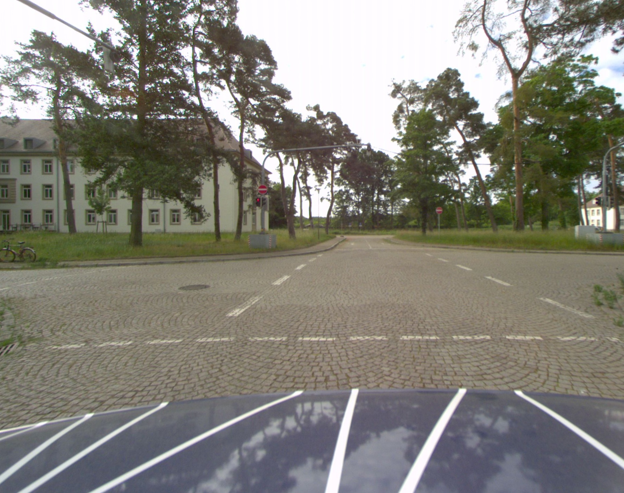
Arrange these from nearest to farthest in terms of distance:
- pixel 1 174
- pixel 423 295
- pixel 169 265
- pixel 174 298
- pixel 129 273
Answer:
pixel 423 295
pixel 174 298
pixel 129 273
pixel 169 265
pixel 1 174

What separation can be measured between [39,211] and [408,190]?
5053 centimetres

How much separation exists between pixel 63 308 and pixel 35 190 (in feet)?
176

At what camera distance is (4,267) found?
1566cm

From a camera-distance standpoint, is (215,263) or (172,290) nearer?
(172,290)

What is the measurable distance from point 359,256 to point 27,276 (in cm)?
1350

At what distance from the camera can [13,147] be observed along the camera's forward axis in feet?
169

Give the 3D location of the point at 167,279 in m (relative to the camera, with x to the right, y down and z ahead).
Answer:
(-4.55, 1.03, 11.26)

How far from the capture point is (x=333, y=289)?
8.57 metres

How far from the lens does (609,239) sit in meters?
17.3

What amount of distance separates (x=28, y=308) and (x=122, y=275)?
14.0 ft

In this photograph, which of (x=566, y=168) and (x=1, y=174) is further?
(x=1, y=174)

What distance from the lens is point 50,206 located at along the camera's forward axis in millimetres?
49530

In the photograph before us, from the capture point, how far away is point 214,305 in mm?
7401

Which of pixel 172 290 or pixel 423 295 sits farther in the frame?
pixel 172 290

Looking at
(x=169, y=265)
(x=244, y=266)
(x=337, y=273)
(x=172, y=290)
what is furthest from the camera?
(x=169, y=265)

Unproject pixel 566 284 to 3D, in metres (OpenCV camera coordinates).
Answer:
(7.58, 1.14, 8.49)

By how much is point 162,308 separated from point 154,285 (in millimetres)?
3108

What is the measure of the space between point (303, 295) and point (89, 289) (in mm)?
6190

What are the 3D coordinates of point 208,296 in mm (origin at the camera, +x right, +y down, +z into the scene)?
(-2431, 1197, 8329)

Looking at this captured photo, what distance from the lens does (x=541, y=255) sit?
1826 cm

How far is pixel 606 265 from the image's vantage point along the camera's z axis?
12.0 metres

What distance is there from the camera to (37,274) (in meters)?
13.5
